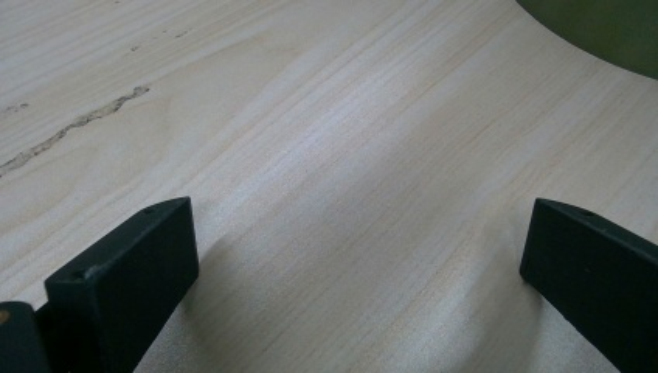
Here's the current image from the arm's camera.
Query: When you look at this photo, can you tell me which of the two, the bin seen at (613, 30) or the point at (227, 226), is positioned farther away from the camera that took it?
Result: The bin seen at (613, 30).
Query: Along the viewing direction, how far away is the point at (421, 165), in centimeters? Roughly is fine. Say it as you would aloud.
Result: Twelve centimetres.
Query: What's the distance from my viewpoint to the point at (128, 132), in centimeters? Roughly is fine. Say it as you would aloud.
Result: Twelve centimetres.
